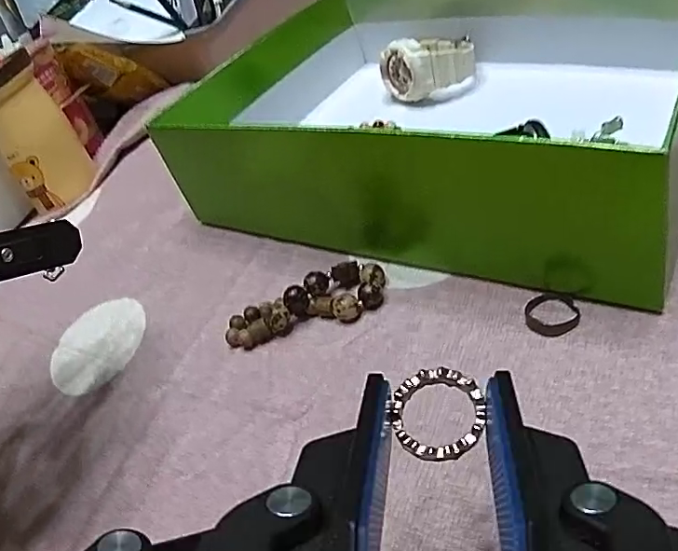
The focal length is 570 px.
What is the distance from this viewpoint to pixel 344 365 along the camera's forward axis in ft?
0.772

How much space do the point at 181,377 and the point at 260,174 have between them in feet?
0.341

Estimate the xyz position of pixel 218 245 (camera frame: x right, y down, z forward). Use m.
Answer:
(-0.071, -0.017, 0.333)

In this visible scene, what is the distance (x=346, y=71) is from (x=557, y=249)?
11.39 inches

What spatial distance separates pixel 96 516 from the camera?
8.69 inches

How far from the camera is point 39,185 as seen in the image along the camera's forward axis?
44.6 centimetres

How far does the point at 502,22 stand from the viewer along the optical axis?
352 millimetres

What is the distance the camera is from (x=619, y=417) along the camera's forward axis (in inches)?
6.79

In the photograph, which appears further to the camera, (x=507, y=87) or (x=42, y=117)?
(x=42, y=117)

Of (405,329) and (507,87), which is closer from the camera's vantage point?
(405,329)

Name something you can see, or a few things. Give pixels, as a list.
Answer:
- thin sparkly ring bracelet [440,416]

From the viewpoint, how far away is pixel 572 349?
0.200m

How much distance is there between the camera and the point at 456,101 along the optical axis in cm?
35.8

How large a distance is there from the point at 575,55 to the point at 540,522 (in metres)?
0.346

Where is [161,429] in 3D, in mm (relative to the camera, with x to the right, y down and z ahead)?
(-82, 69, 245)

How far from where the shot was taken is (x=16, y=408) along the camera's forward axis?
29.3 centimetres

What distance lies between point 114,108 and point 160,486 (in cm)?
49.1

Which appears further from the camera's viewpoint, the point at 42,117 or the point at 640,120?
the point at 42,117
